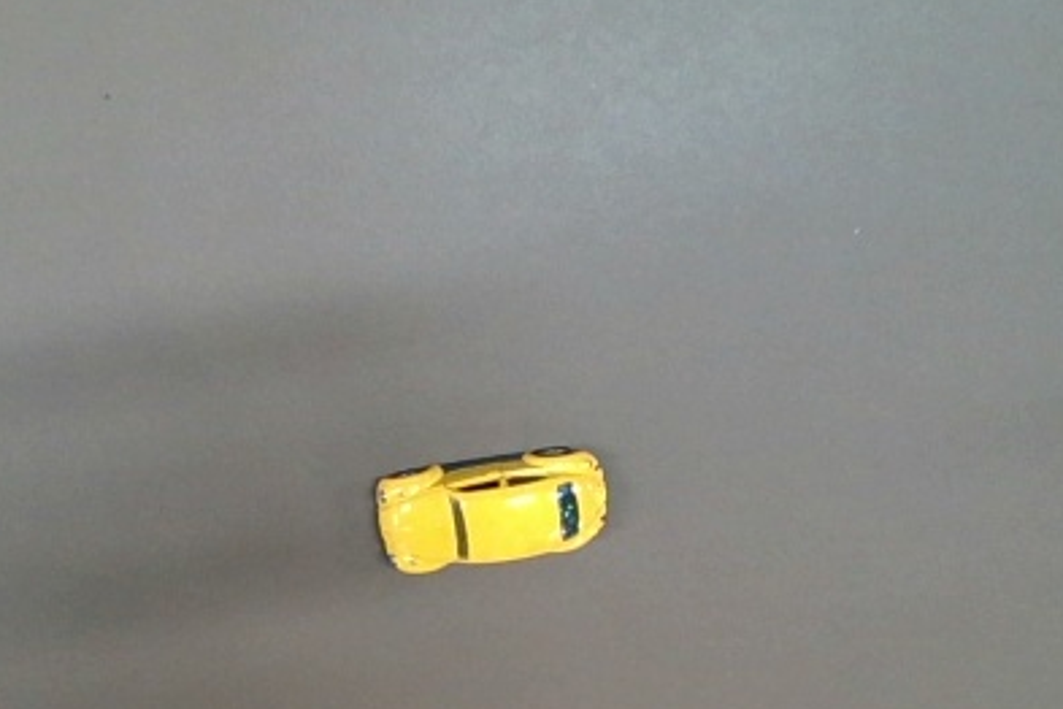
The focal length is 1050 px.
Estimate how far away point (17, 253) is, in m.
0.476
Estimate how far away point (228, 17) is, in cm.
44.8
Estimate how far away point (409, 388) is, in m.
0.492
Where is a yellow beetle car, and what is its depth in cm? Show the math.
Location: (523, 501)
Opposite edges: (379, 527), (606, 492)
Size in the image = sqrt((606 - 379)**2 + (527 - 492)**2) = 230 px
Physical size ~ 10.7 cm
Distance = focal length * physical size / size in the image = 1050 * 10.7 / 230 = 48.8 cm
